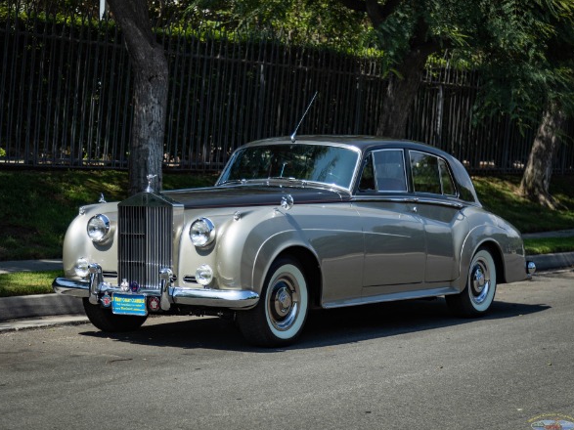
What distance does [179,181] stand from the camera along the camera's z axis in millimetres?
17920

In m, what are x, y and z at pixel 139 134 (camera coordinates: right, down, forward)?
(-1.95, -1.07, 14.30)

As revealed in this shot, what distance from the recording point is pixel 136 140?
14358 mm

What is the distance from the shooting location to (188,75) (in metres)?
18.3

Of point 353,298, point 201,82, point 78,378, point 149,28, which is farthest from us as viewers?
point 201,82

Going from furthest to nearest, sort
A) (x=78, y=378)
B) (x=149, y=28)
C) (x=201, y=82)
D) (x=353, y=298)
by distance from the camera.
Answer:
(x=201, y=82) > (x=149, y=28) > (x=353, y=298) > (x=78, y=378)

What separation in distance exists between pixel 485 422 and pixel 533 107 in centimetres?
1230

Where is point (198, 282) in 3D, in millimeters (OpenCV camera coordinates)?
(-694, 530, 8428)

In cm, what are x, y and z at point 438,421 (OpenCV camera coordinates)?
(88, 120, 629)

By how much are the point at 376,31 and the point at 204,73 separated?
12.7ft

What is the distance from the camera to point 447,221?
35.2 ft

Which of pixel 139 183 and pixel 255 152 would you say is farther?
pixel 139 183

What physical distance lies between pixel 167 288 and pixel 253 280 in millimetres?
674

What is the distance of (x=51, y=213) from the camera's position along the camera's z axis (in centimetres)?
1520

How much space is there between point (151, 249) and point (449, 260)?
3.34 m

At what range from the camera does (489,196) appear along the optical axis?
23.5 metres

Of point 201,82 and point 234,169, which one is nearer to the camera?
point 234,169

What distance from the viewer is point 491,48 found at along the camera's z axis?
662 inches

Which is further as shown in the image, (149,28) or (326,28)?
(326,28)

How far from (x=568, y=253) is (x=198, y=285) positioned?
992 cm

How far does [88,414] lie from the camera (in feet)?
20.6

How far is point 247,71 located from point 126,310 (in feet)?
36.7

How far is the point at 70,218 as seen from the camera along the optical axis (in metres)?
15.2
